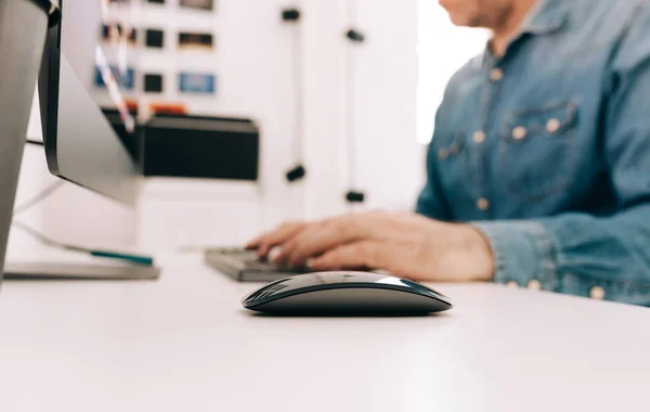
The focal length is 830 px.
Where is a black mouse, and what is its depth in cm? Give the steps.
Position in the image: (346, 296)
Edge pixels: (246, 296), (450, 300)
Size in pixels = √((450 - 246)² + (300 - 296)²) = 204 px
Real size ≈ 11.0 cm
Distance = focal length · real size / size in pixels = 830 · 11.0 / 204 = 44.8 cm
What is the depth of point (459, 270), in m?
0.597
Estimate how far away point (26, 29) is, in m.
0.409
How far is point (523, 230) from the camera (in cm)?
60.6
